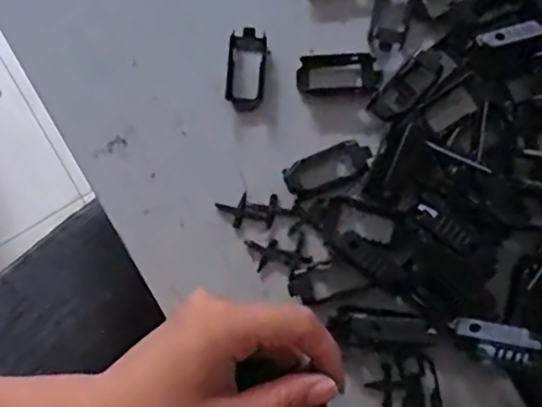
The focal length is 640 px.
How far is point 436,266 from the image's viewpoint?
0.350m

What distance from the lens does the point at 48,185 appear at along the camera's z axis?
98.9 cm

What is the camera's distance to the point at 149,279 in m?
0.354

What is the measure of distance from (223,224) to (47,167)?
2.308 ft

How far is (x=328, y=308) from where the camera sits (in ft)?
1.137

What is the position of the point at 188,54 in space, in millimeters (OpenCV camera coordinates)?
(-50, -90, 382)

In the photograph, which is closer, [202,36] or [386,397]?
[386,397]

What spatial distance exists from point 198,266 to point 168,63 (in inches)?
4.86

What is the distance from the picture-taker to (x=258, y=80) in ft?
1.248

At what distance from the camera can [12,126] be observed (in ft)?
3.173

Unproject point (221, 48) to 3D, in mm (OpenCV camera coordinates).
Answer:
(-30, -94, 383)

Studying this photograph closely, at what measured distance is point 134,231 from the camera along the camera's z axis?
0.360m

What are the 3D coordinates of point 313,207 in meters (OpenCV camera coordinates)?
(0.024, 0.002, 0.364)

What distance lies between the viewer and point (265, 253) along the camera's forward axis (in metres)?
0.360

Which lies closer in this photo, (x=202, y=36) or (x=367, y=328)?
(x=367, y=328)

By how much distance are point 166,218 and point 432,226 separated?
149 millimetres

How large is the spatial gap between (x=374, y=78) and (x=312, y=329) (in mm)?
164

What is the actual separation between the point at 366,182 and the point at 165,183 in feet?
0.378

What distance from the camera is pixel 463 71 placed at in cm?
37.3

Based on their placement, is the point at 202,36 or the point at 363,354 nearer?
the point at 363,354

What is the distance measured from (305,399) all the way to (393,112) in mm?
175
